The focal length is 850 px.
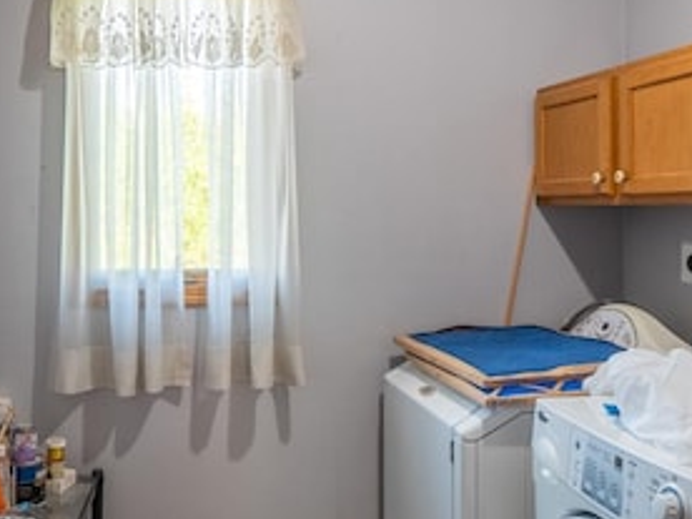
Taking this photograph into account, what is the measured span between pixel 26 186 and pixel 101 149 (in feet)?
0.96

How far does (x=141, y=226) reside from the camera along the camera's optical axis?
270 cm

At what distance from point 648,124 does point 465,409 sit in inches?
36.5

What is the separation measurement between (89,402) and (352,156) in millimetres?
1208

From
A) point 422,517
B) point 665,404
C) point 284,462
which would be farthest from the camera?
point 284,462

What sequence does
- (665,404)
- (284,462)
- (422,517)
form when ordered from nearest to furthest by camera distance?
(665,404)
(422,517)
(284,462)

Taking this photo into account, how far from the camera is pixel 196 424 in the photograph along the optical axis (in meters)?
2.87

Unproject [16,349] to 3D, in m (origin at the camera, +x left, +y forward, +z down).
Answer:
(1.08, 2.75, 0.29)

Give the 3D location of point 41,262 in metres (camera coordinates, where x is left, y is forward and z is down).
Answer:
(1.01, 2.76, 0.01)

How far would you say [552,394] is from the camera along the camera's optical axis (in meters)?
2.14

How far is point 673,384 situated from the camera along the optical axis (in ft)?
5.85

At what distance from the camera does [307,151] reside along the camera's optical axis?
2.89 m

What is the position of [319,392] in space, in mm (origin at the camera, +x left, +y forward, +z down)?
(95, 2956, 453)

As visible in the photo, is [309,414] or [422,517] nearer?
[422,517]

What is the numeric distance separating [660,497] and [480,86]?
1816mm

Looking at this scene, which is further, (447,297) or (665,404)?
(447,297)

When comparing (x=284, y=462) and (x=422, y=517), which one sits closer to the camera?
(x=422, y=517)

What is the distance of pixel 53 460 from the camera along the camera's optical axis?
2568 millimetres

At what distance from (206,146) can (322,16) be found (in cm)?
61

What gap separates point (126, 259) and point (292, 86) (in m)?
0.79

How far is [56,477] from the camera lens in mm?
2545

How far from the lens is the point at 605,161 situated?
254 centimetres

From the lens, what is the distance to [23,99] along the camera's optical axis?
2.72 meters
